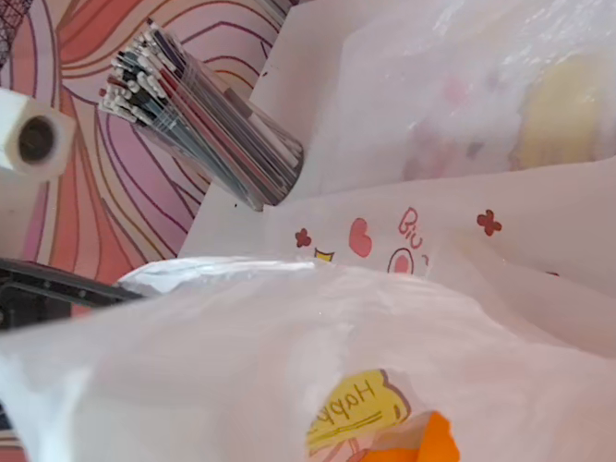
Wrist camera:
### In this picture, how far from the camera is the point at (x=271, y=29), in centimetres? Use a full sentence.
The point at (x=271, y=29) is at a depth of 89.1 cm.

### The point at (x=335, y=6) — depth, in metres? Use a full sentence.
Measured from the camera, the point at (x=335, y=6) is 0.754 m away.

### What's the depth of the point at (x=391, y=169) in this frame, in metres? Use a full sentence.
The camera sees the point at (x=391, y=169) at a depth of 0.540 m.

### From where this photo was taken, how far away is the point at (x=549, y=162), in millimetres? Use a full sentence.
The estimated depth of the point at (x=549, y=162) from the camera is 426 mm.

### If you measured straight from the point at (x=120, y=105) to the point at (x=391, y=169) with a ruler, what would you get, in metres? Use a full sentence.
The distance separating the point at (x=120, y=105) and the point at (x=391, y=169) is roughly 0.242 m.

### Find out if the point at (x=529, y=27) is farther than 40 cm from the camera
Yes

